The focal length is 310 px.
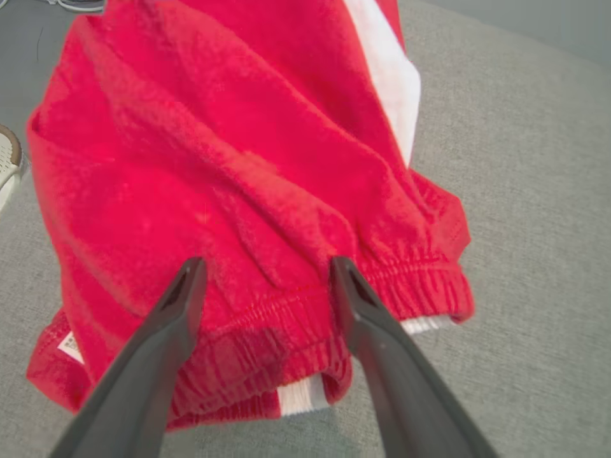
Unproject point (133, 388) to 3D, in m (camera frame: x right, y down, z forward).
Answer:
(-0.033, 0.031, 0.059)

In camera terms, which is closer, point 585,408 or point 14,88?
point 585,408

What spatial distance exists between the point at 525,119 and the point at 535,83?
0.133 ft

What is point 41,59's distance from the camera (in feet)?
2.180

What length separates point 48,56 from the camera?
2.192ft

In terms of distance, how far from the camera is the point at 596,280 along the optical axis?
0.197m

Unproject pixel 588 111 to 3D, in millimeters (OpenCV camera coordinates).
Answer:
(216, -90, 249)

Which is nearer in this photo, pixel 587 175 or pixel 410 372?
pixel 410 372

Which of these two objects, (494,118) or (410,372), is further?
(494,118)

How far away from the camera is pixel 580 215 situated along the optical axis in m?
0.214

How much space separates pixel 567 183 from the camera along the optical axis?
0.730 feet

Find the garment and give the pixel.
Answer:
(226, 147)

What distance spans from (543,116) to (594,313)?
0.466 ft

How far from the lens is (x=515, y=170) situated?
0.220 m

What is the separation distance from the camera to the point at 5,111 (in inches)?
24.00

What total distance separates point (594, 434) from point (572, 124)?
205mm

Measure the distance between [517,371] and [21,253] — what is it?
27.3 centimetres

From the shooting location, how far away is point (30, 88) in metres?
0.636
